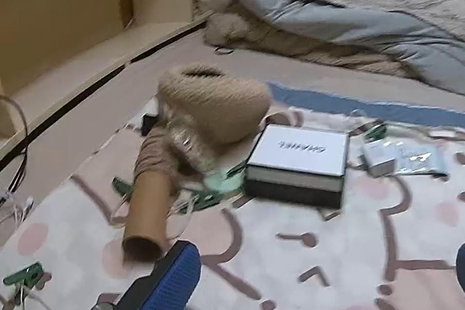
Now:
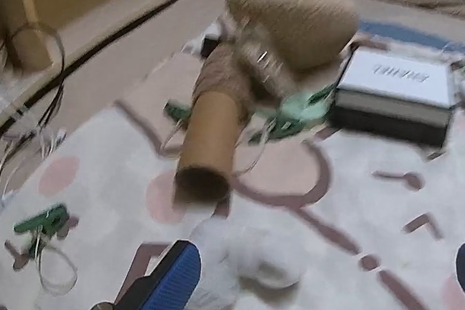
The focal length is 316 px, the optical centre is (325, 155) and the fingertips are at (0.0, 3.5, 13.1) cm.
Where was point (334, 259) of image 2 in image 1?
[241, 303]
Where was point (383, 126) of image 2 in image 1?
[287, 193]
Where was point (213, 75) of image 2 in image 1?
[148, 158]
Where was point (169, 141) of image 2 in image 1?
[117, 212]
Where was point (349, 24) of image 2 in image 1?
[261, 104]
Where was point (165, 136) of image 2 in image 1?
[114, 207]
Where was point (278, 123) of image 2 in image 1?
[201, 195]
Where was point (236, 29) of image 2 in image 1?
[168, 111]
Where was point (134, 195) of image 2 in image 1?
[93, 256]
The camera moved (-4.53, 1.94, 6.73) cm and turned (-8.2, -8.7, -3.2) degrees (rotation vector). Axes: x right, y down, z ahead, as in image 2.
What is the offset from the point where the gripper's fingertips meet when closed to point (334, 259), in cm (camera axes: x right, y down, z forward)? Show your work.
In image 1: (241, 303)
Lens distortion: too large to triangulate
Depth by eye ≈ 20.0 cm
Right of the camera ≈ 0.6 cm
Down from the camera ≈ 6.9 cm
From the fingertips = (right, down, depth) - fingertips = (0.6, 6.9, 20.0) - (0.0, 3.5, 13.1) = (0.6, 3.4, 6.9) cm
If I closed now, would that point be between the fingertips? no
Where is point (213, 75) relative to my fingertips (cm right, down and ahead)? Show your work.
In image 1: (148, 158)
Lens distortion: too large to triangulate
Depth by eye ≈ 26.8 cm
Right of the camera ≈ -10.3 cm
Down from the camera ≈ -7.3 cm
From the fingertips = (right, down, depth) - fingertips = (-10.3, -7.3, 26.8) - (0.0, 3.5, 13.1) = (-10.3, -10.8, 13.7) cm
If I closed now, would that point be between the fingertips? no
